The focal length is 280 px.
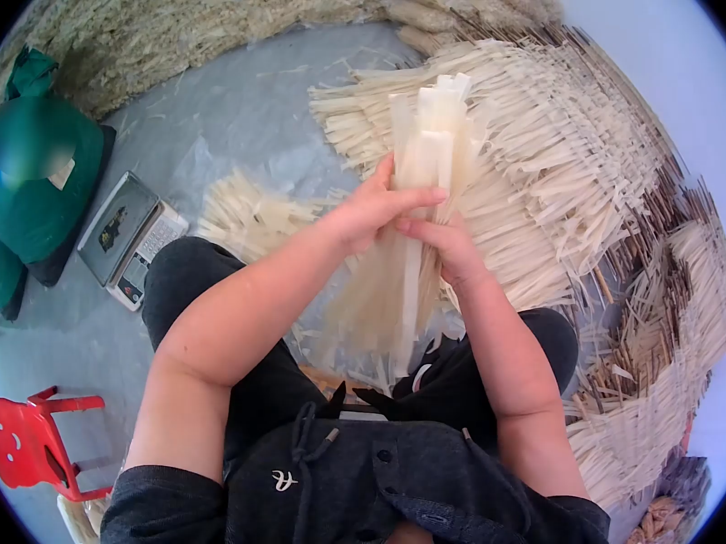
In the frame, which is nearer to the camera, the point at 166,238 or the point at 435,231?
the point at 435,231

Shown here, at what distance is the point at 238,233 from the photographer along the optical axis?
26.82 inches

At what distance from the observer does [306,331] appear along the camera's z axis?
71.1cm

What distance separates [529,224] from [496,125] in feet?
1.071

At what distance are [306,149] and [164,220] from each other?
0.512m

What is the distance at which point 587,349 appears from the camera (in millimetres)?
876

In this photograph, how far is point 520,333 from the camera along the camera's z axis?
29.0 cm

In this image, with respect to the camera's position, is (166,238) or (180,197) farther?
(180,197)

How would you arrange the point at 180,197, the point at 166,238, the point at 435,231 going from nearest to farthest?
the point at 435,231 → the point at 166,238 → the point at 180,197

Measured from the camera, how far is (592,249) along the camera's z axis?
628 mm

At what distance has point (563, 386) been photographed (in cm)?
32.2

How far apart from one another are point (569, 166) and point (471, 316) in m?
0.733

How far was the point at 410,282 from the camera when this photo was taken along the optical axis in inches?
12.54

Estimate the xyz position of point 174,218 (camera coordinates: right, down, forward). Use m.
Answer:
(-0.567, -0.157, 0.687)

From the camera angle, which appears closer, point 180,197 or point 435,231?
point 435,231

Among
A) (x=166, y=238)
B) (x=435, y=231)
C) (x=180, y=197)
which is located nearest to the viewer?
(x=435, y=231)

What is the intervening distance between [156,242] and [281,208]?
1.327ft

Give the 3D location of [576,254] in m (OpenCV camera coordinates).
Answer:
(0.640, -0.051, 0.653)

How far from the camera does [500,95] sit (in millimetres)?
704

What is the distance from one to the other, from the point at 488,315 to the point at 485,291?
28mm

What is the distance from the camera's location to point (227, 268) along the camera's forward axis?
307 mm

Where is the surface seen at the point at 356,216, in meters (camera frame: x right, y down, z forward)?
(-0.006, -0.054, 0.263)

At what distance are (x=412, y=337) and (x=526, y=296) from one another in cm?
59.0
